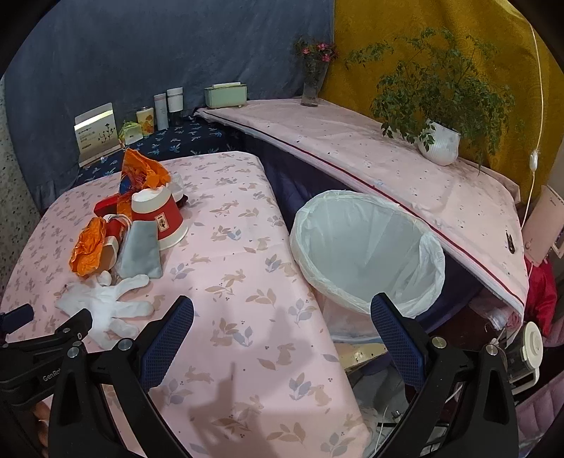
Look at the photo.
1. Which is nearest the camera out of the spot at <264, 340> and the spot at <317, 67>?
the spot at <264, 340>
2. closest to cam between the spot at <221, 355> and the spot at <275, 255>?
the spot at <221, 355>
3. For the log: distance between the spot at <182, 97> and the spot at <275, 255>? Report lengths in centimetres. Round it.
103 cm
